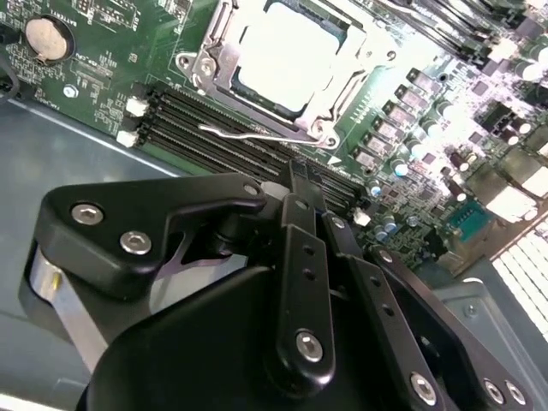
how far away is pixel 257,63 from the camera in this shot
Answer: 6.8 inches
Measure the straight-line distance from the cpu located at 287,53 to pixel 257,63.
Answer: 0.6 inches
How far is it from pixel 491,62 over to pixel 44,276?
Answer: 7.7 inches
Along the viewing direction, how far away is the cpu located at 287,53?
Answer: 6.7 inches
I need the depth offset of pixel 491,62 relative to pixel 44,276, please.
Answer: 3.4 inches
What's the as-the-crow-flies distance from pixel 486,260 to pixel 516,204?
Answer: 1.5 inches
